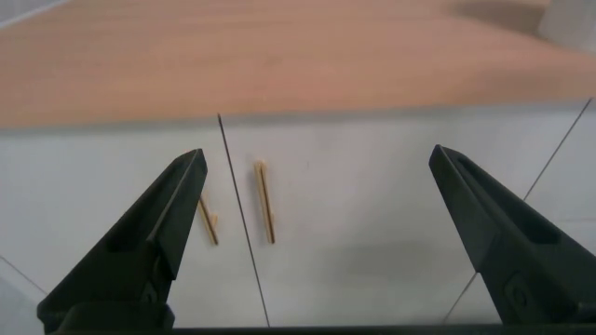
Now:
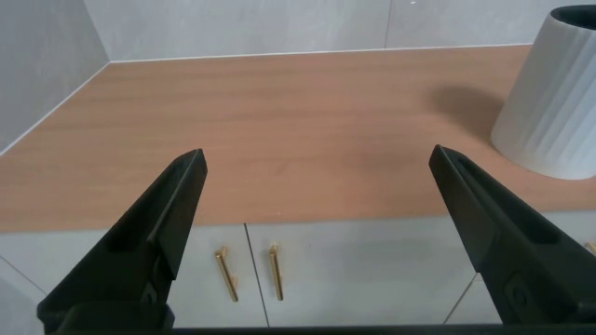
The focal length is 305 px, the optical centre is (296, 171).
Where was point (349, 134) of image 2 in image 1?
[357, 34]
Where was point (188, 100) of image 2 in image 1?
[162, 19]
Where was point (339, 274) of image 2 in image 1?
[347, 208]
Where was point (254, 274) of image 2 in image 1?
[237, 206]
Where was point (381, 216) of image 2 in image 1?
[406, 96]
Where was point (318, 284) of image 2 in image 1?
[321, 224]
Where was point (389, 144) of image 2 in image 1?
[409, 40]
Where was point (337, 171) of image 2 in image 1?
[343, 60]
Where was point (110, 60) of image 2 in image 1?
out of view
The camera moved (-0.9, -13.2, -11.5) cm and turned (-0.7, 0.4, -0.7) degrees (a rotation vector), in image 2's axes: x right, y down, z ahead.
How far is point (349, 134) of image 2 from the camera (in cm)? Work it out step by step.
Match in image 1: (357, 34)
Lens distortion: small
Corrected for the turn = (357, 34) rotated by (0.7, -0.4, 0.7) degrees = (357, 30)
Shift in y = 30 − 134 = -104 px
Pixels from centre = 30 − 171 = -141 px
Depth = (focal length × move down − pixels from centre × move ahead) / shift = (305 × (-13.2) − (-141) × (-11.5)) / (-104) = (-4026 − 1621.5) / (-104) = -5647.5 / (-104) = 54.3 cm
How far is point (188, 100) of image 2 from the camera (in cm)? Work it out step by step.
Match in image 1: (162, 19)
Lens distortion: small
Corrected for the turn = (162, 19) rotated by (0.7, -0.4, 0.7) degrees = (161, 12)
Shift in y = 12 − 100 = -88 px
Pixels from centre = 12 − 171 = -159 px
Depth = (focal length × move down − pixels from centre × move ahead) / shift = (305 × (-13.2) − (-159) × (-11.5)) / (-88) = (-4026 − 1828.5) / (-88) = -5854.5 / (-88) = 66.5 cm
